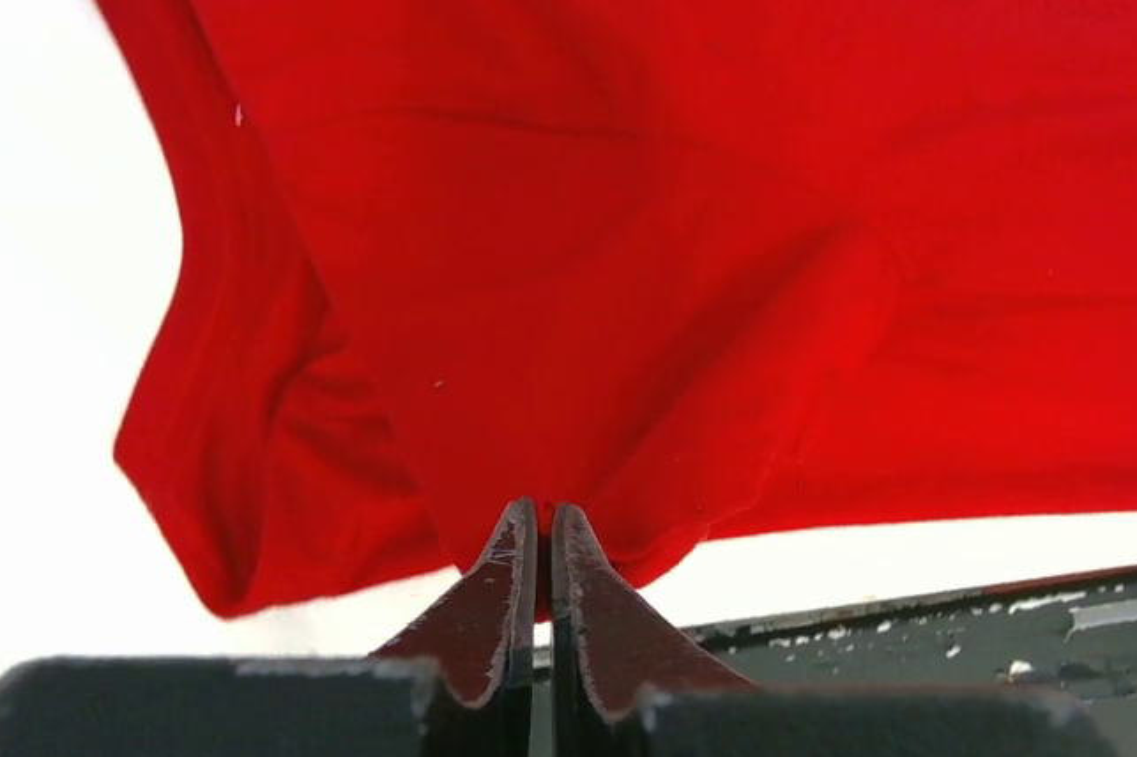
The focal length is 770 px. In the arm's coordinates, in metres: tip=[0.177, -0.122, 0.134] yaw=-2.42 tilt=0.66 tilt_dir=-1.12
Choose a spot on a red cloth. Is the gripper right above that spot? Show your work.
Red cloth: at (778, 266)
Spot straight below the gripper: (473, 394)
Offset right in the picture: about 0.112 m
Offset up in the picture: about 0.044 m
Picture right, in the arm's axes = (cos(yaw), sin(yaw)) = (cos(-2.42), sin(-2.42)) = (-0.751, -0.661)
Picture up, in the arm's axes = (-sin(yaw), cos(yaw)) = (0.661, -0.751)
Move = offset right * picture right + offset up * picture up = 0.112 * (-0.751, -0.661) + 0.044 * (0.661, -0.751) = (-0.055, -0.107) m
Goal = tip + move = (0.177, -0.122) + (-0.055, -0.107) = (0.122, -0.229) m
Distance to move = sqrt((-0.055)^2 + (-0.107)^2) = 0.120 m
Lined up (within 0.02 m)? 0.120 >= 0.02, so no
